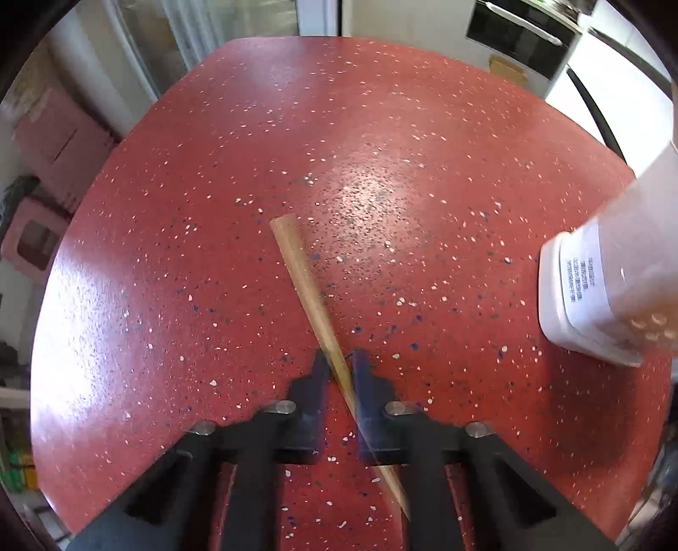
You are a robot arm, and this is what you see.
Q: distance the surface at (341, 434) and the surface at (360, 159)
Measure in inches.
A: About 6.6 inches apart.
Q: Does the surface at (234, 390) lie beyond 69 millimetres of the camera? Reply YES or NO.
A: YES
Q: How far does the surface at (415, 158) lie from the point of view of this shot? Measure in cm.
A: The camera is 16.4 centimetres from the surface at (415, 158).
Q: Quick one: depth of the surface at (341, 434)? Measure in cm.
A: Its depth is about 11.6 centimetres.
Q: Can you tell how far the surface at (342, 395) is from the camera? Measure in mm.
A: It's roughly 122 millimetres from the lens.
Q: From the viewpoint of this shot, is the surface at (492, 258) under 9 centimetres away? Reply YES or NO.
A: NO
